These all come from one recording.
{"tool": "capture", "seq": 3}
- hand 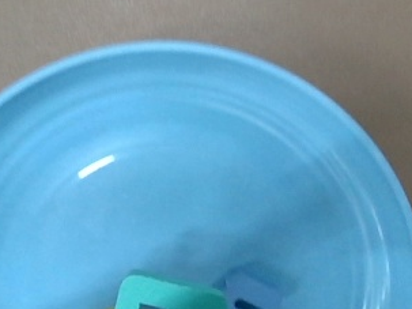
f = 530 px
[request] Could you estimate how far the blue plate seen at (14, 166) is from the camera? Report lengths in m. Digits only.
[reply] 0.202
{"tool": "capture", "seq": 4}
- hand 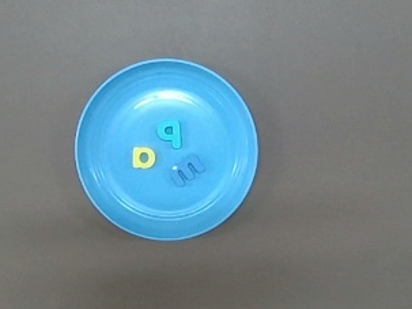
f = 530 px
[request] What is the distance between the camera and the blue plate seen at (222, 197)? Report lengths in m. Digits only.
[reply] 0.587
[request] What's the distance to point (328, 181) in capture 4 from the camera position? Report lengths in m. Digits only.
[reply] 0.608
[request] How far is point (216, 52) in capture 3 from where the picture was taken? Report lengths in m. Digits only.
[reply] 0.184
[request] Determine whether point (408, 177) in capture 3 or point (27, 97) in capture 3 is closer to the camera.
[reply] point (27, 97) in capture 3
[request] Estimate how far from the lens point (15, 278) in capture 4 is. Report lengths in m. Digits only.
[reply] 0.605
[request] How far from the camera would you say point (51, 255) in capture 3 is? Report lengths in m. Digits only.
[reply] 0.211
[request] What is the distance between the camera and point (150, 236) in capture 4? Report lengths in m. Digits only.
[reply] 0.582
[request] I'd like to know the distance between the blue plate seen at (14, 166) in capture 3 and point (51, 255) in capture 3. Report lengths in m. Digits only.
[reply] 0.039
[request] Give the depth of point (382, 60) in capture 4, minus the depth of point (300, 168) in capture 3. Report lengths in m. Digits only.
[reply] 0.388
